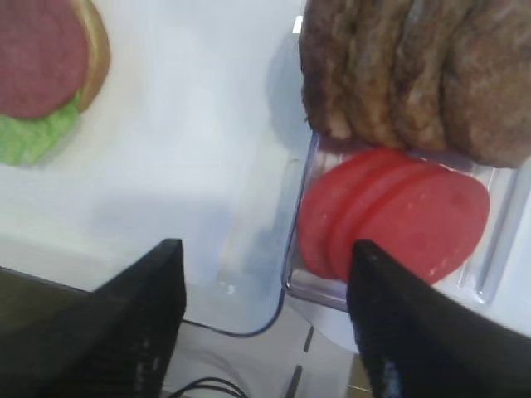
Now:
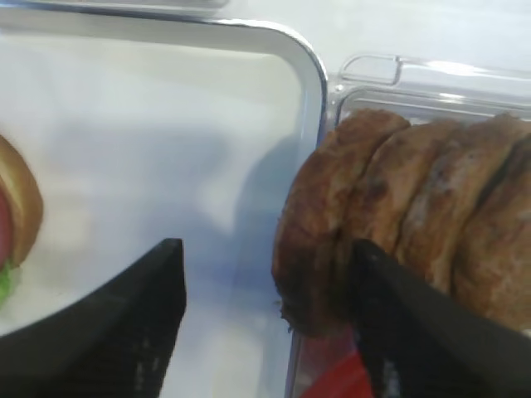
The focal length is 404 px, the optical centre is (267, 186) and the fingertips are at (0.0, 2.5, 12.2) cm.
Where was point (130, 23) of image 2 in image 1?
out of view
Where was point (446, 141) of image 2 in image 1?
out of view
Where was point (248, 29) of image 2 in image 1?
out of view
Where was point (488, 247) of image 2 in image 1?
[469, 45]
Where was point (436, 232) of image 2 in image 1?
[428, 22]
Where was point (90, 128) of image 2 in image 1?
out of view
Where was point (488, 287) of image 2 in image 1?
[468, 79]
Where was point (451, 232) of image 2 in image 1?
[441, 27]
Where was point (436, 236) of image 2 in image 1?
[429, 26]
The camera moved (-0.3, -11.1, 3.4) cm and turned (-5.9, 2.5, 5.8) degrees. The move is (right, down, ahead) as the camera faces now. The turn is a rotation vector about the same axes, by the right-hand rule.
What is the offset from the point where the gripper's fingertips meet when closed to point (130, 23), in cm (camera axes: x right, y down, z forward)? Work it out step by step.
Match in image 1: out of view, so can't triangulate
Depth by eye ~ 18.9 cm
Right of the camera = (x - centre x) * depth / focal length = (130 - 267) * 18.9 / 404 = -6.4 cm
Down from the camera = (y - centre y) * depth / focal length = (23 - 186) * 18.9 / 404 = -7.6 cm
Offset = (right, down, depth) - fingertips = (-6.4, -7.6, 18.9) - (0.0, 2.5, 12.2) = (-6.4, -10.1, 6.7) cm
Would closing now pinch that exact spot? no
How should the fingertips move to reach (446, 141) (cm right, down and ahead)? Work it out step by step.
Match in image 1: out of view, so can't triangulate
Depth by eye ~ 14.1 cm
Right of the camera = (x - centre x) * depth / focal length = (446 - 267) * 14.1 / 404 = 6.2 cm
Down from the camera = (y - centre y) * depth / focal length = (141 - 186) * 14.1 / 404 = -1.6 cm
Offset = (right, down, depth) - fingertips = (6.2, -1.6, 14.1) - (0.0, 2.5, 12.2) = (6.2, -4.1, 1.9) cm
Would closing now pinch that exact spot? no
